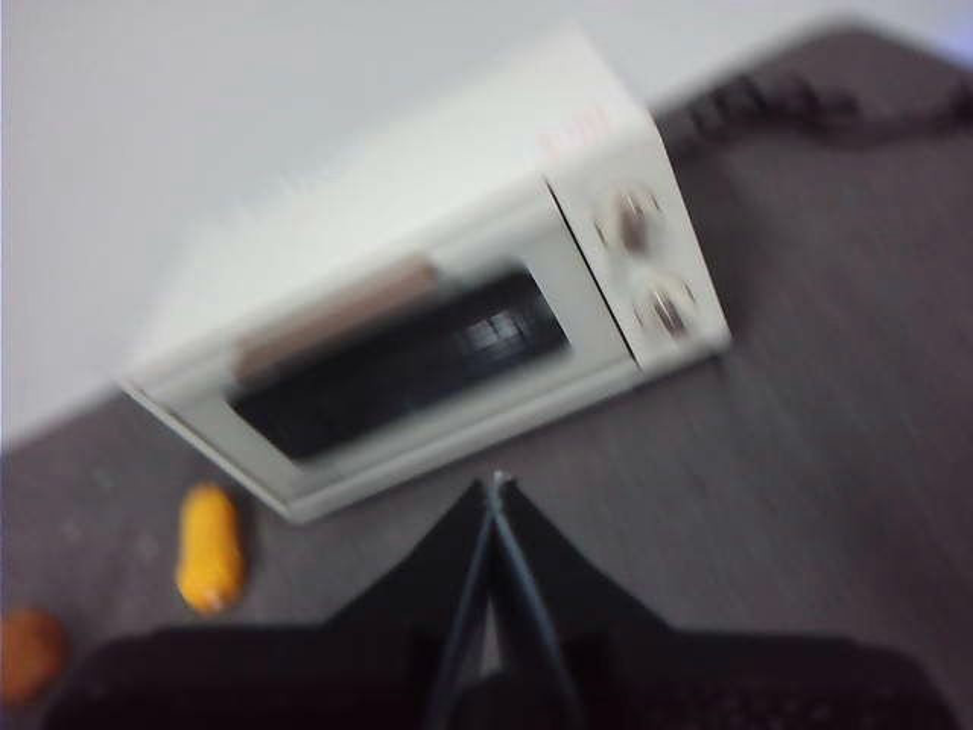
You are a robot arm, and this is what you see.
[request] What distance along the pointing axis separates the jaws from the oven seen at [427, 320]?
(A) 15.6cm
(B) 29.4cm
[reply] B
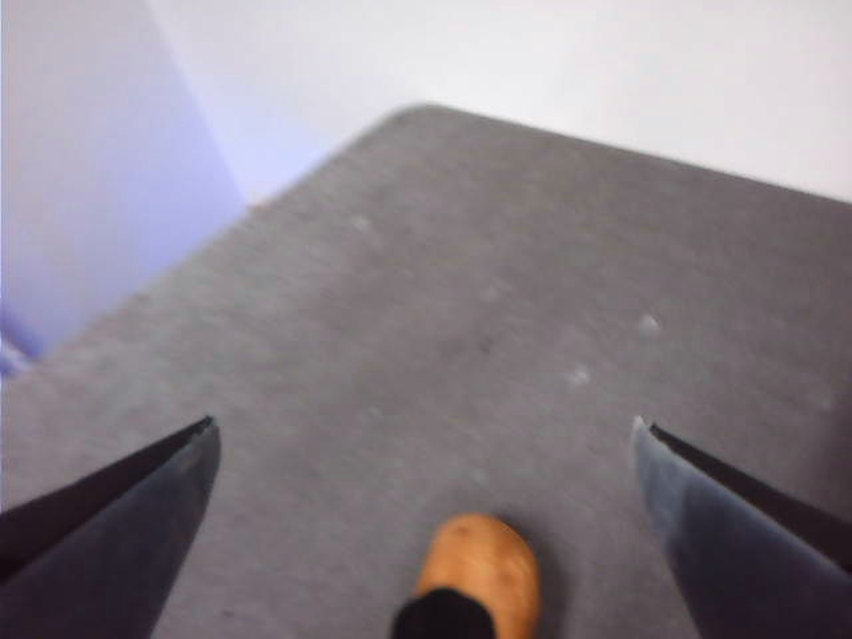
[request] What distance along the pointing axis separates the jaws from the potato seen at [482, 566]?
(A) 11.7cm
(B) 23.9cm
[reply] A
